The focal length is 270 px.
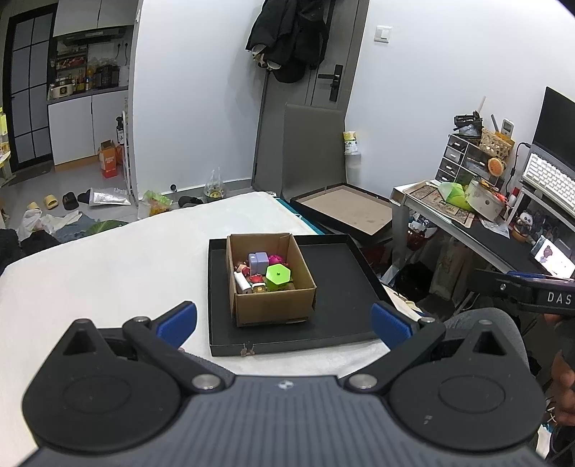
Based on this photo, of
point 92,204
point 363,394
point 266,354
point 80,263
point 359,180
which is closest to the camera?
point 363,394

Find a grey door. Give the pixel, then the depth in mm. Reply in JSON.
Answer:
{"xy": [323, 93], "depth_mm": 1366}

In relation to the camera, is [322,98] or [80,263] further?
[322,98]

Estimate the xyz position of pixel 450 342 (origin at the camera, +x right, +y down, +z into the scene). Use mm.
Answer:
(59, 36, 77)

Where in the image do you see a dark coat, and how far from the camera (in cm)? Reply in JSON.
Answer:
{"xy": [288, 36], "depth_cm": 122.7}

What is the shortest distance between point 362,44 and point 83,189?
7.580 feet

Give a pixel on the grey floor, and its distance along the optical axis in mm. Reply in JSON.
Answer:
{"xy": [72, 180], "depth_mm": 1893}

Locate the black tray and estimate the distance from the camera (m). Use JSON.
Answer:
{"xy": [338, 287], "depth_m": 0.677}

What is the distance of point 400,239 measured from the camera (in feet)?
2.867

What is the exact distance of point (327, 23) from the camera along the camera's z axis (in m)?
1.149

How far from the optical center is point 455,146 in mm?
769

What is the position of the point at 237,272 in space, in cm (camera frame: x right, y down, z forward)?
(-11.7, 7.8, 64.6)

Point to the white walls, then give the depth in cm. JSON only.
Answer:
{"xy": [201, 108], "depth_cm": 159.1}

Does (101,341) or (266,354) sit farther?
(266,354)

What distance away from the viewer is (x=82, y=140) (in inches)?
80.49

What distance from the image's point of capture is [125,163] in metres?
1.718

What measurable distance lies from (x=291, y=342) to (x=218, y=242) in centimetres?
37.7

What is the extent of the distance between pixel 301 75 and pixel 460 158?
1120mm

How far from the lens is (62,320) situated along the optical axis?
1.451ft

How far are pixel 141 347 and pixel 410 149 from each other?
1246 mm

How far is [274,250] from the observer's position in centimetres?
68.4

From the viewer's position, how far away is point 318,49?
4.132 ft
